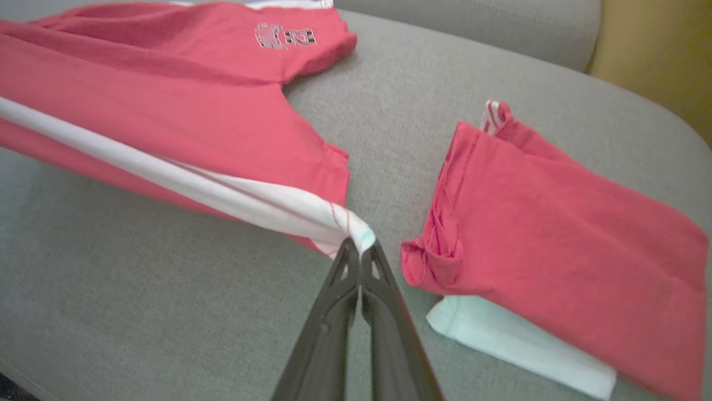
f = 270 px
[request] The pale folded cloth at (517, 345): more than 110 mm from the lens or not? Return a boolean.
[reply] true
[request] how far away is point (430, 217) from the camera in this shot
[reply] around 21.6 cm
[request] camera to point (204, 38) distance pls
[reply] around 27.6 cm
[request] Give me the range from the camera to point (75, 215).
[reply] around 22.7 cm
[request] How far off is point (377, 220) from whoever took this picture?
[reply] around 22.7 cm
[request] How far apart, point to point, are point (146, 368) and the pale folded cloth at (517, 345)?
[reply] around 26.3 cm
